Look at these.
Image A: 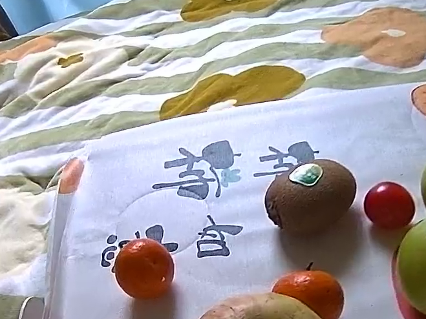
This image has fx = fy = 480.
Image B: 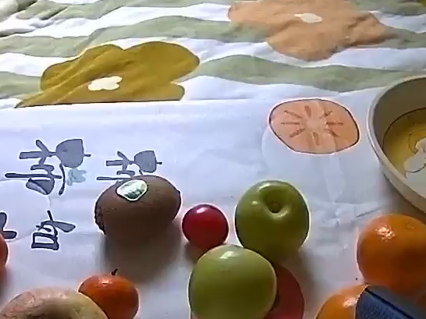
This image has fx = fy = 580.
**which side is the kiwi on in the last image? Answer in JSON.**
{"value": "left"}

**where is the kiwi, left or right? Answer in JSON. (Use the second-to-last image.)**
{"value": "right"}

